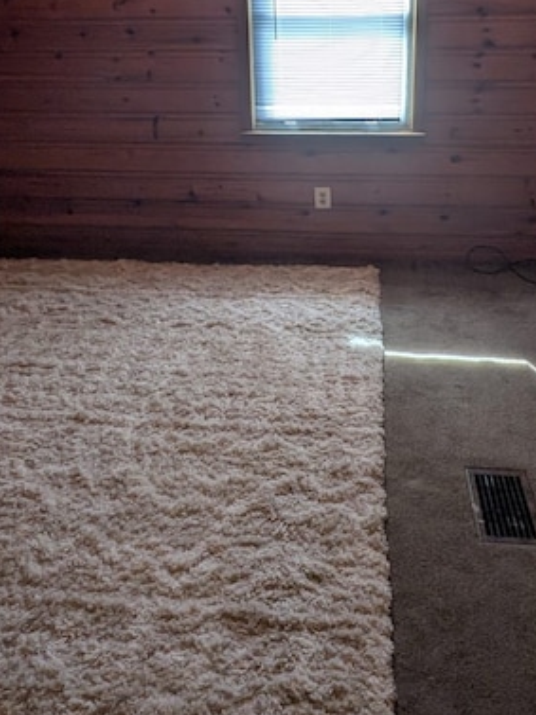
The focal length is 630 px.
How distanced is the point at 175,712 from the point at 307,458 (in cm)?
77

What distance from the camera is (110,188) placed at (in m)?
3.45

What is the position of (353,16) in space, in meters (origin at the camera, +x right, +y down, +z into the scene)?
(0.43, -1.70, 2.81)

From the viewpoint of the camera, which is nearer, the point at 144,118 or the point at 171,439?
the point at 171,439

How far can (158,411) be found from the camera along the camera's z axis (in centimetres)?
230

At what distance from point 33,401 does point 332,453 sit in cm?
108

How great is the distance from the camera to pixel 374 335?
2.68 meters

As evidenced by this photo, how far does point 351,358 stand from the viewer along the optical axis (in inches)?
99.8

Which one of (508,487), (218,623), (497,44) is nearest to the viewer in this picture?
(218,623)

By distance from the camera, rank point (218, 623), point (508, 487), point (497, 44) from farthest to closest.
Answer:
1. point (497, 44)
2. point (508, 487)
3. point (218, 623)

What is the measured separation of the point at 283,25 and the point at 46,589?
256 cm

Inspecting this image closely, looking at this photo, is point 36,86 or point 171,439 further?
point 36,86

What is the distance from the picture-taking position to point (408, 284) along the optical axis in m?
3.13

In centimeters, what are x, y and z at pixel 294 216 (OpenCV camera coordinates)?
(15, -79, 336)

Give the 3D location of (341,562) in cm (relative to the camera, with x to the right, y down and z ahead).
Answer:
(19, 46, 173)

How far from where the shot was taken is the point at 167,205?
344 cm

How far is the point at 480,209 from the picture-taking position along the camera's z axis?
316cm

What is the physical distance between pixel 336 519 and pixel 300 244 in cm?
189

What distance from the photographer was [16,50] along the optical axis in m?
3.14

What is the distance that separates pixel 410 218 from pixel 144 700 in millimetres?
2464

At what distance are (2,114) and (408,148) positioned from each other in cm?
224

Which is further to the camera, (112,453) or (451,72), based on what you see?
(451,72)

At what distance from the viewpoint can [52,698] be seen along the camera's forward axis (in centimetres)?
149
